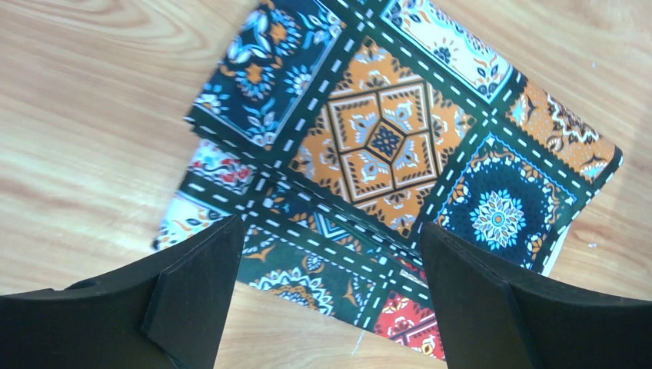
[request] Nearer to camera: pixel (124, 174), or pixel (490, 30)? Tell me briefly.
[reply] pixel (124, 174)
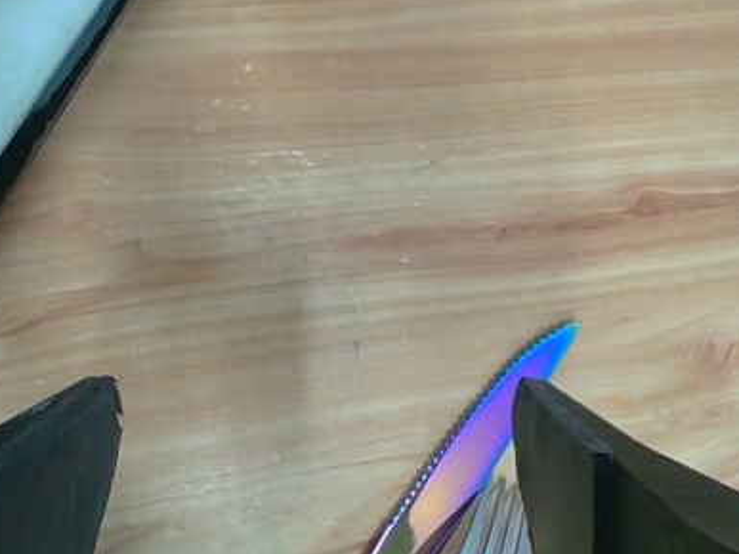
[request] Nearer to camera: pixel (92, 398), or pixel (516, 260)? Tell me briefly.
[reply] pixel (92, 398)
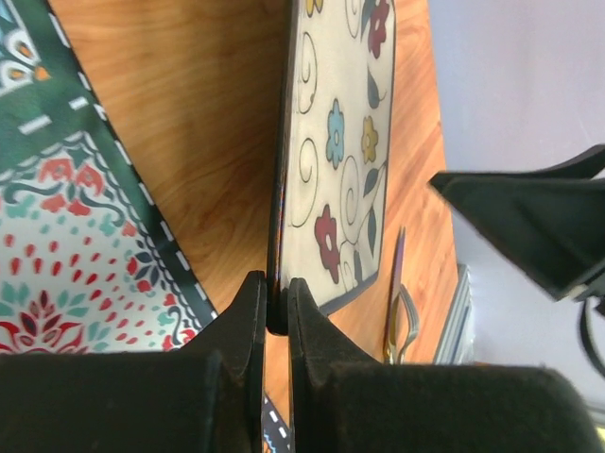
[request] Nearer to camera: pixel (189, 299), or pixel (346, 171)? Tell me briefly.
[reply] pixel (189, 299)
